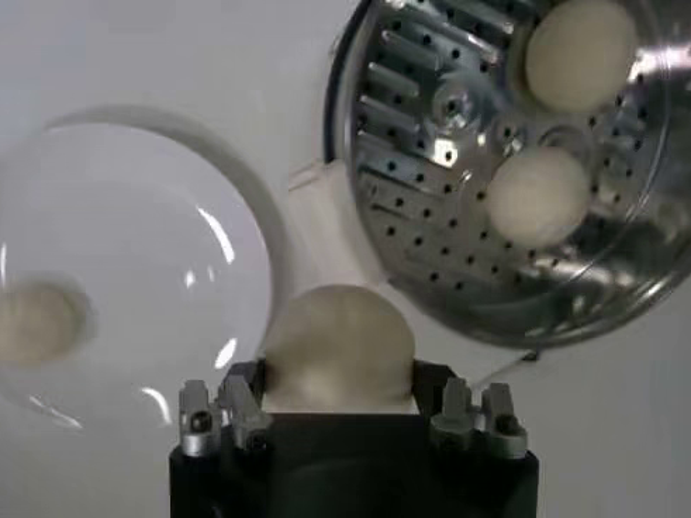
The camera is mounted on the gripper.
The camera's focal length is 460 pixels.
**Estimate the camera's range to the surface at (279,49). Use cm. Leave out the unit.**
45.1

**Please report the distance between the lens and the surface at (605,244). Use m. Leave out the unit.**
0.392

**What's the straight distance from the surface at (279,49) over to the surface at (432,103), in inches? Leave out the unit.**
7.3

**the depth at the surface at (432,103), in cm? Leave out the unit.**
35.2

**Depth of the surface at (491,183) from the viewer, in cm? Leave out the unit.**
36.8

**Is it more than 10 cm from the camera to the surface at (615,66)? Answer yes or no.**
Yes.

